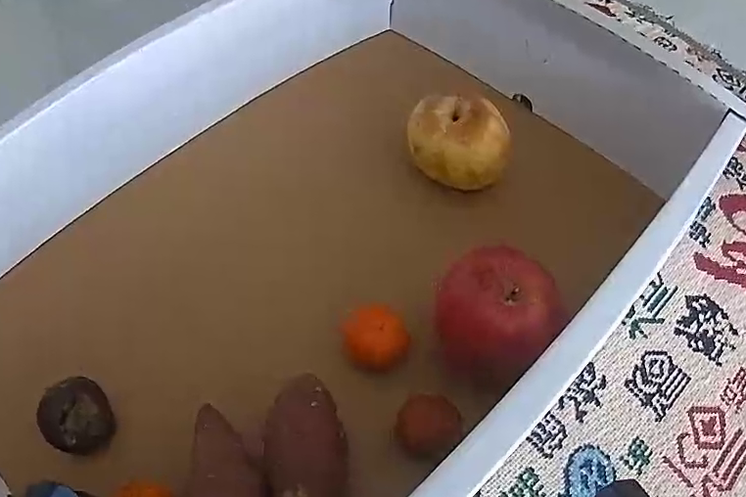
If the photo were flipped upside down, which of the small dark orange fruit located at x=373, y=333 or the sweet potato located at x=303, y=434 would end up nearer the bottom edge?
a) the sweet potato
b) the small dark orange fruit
b) the small dark orange fruit

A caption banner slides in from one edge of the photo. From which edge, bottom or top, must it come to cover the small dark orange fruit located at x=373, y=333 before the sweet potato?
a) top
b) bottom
a) top

